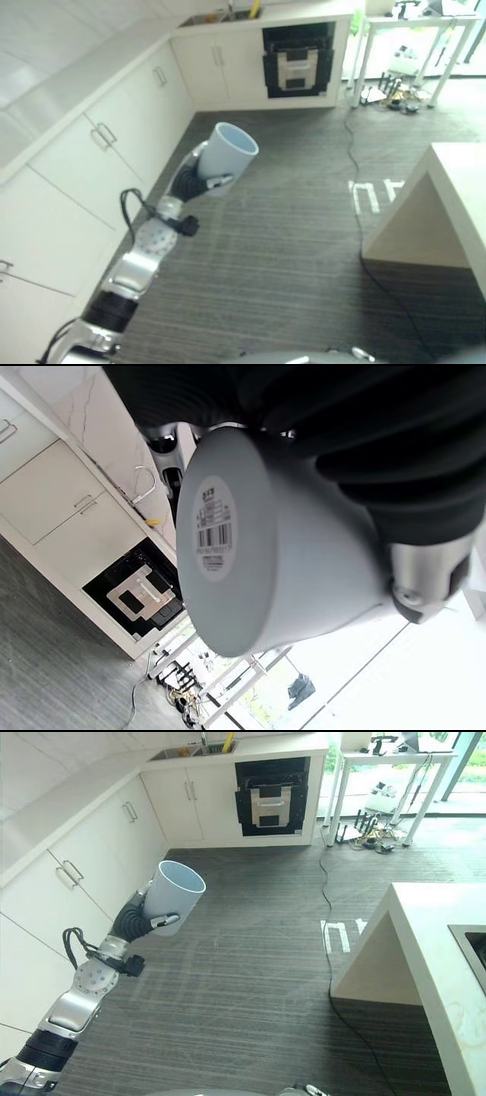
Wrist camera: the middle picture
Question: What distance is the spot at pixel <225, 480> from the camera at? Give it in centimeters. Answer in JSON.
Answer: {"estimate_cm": 7.7}

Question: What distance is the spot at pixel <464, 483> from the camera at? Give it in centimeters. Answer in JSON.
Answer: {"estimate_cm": 4.7}

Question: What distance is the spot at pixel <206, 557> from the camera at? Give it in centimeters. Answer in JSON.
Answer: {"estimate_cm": 9.0}

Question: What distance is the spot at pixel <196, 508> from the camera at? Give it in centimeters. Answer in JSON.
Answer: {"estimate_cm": 9.2}

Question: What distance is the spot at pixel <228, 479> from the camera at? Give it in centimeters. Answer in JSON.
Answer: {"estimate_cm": 7.5}

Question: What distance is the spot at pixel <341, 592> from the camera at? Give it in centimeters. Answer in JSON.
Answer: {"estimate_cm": 7.6}

